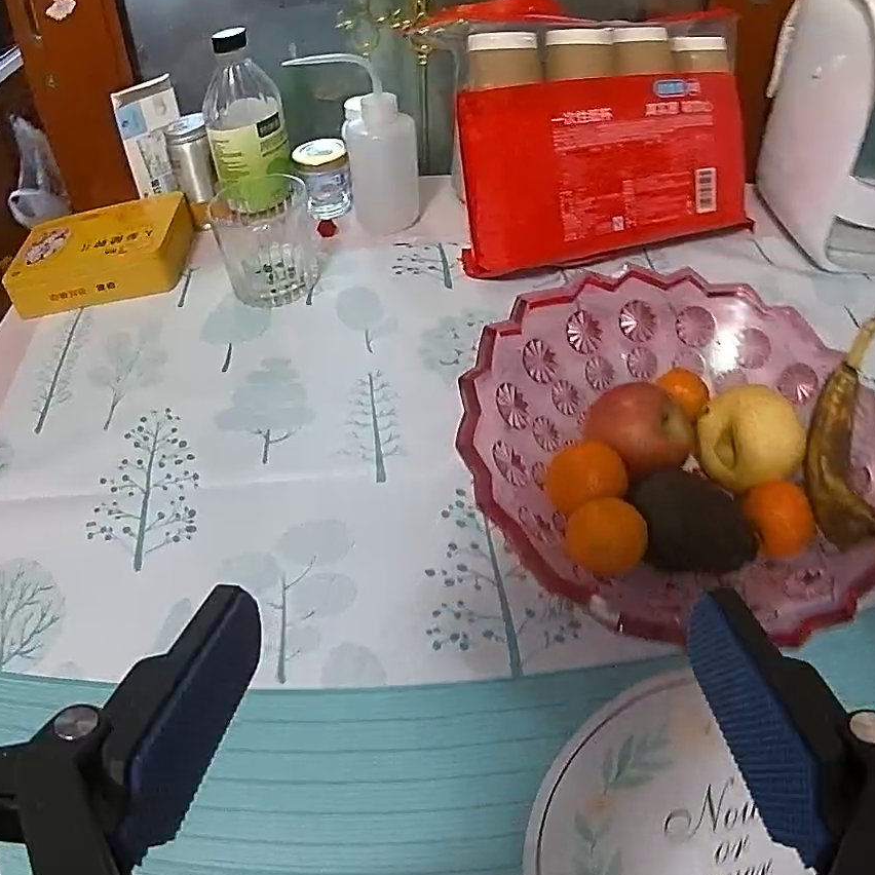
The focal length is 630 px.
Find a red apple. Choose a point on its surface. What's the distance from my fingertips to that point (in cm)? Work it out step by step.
Where the fingertips would meet: at (465, 592), depth ≈ 13.1 cm
Red apple: at (637, 428), depth ≈ 35.1 cm
Forward = object depth - fingertip depth = 35.1 - 13.1 = 22.0 cm
Right of the fingertips ≈ 9.8 cm
Down from the fingertips ≈ -3.4 cm
Total distance = √(forward² + right² + down²) = √(22.0² + 9.8² + (-3.4)²) = 24.3 cm
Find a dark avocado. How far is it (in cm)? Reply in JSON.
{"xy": [692, 520], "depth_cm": 31.4}
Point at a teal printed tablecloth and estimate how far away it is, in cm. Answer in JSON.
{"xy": [367, 759], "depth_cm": 29.0}
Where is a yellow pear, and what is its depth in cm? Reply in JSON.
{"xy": [751, 436], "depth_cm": 34.1}
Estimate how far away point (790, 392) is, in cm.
39.8
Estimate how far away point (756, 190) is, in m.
0.633
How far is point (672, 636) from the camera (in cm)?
26.5
